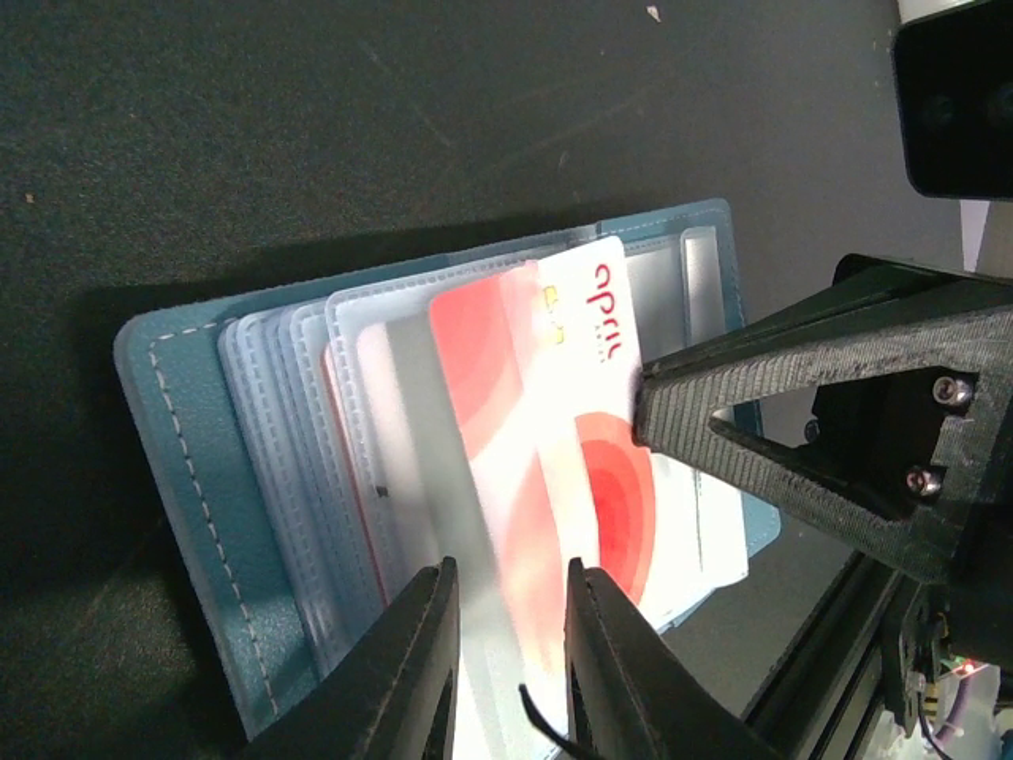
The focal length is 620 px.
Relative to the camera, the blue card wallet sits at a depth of 77 mm.
